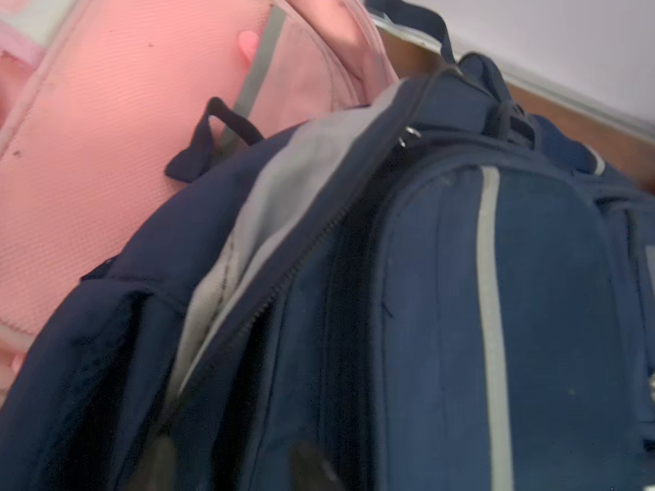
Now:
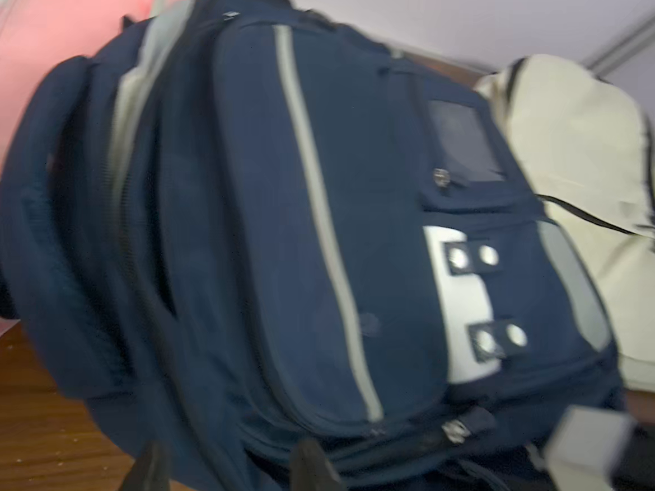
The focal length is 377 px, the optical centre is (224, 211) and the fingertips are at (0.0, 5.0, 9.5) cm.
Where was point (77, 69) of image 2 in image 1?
[116, 293]
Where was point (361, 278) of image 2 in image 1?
out of view
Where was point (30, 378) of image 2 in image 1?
out of view
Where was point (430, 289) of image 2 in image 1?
out of view
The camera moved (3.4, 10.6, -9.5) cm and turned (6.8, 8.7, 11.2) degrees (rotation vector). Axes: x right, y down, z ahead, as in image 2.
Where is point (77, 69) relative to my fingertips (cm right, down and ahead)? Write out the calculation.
In image 1: (116, 293)
Lens distortion: small
With the camera's turn undone = (116, 293) rotated by (-6.8, -8.7, -11.2) degrees = (70, 375)
Parallax in y = 375 - 69 = 306 px
Pixels from centre = 375 - 211 = 164 px
Depth = (focal length · move down - pixels from centre · move ahead) / parallax = (377 · 10.6 - 164 · (-9.5)) / 306 = (3996.2 - (-1558)) / 306 = 5554.2 / 306 = 18.2 cm
Right of the camera ≈ -7.1 cm
Down from the camera ≈ -6.5 cm
Offset = (right, down, depth) - fingertips = (-7.1, -6.5, 18.2) - (0.0, 5.0, 9.5) = (-7.1, -11.5, 8.7) cm
Between the fingers? no
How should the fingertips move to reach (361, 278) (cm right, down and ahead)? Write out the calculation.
In image 1: out of view, so can't triangulate
Estimated depth ≈ 18.3 cm
Right of the camera ≈ 6.7 cm
Down from the camera ≈ 3.0 cm
Offset = (right, down, depth) - fingertips = (6.7, 3.0, 18.3) - (0.0, 5.0, 9.5) = (6.7, -2.0, 8.8) cm
Between the fingers? no
